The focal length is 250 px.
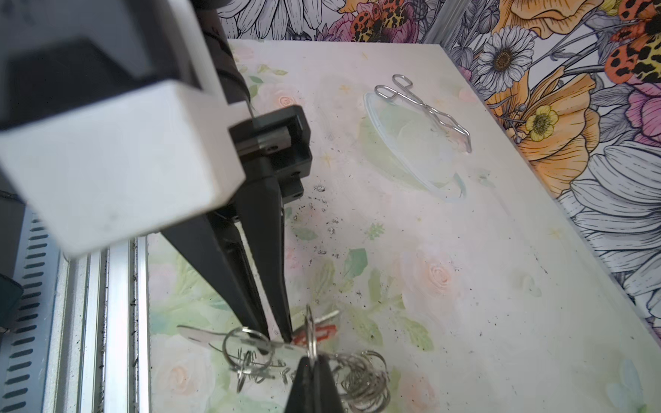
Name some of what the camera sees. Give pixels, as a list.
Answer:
- red tag (322,333)

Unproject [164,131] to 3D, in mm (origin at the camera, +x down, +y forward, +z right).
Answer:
(-12, 42, -29)

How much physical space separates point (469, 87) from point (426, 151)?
271 mm

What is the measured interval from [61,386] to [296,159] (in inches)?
12.48

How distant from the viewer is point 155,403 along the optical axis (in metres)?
0.228

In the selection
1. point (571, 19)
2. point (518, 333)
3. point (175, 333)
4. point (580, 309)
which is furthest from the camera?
point (571, 19)

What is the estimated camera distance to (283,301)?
0.407ft

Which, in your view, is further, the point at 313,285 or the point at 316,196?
the point at 316,196

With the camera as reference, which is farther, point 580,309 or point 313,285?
point 580,309

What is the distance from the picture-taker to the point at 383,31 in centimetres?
70.2

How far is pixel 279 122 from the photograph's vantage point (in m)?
0.124

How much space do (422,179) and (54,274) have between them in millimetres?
533

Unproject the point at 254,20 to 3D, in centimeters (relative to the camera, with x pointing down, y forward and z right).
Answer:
(-38.0, 57.0, -17.0)

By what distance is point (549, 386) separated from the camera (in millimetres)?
341

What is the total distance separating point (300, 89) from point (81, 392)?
0.515m

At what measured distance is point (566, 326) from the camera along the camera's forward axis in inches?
15.55

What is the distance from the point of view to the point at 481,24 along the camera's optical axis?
2.198 feet

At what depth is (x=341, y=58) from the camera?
1.931 feet
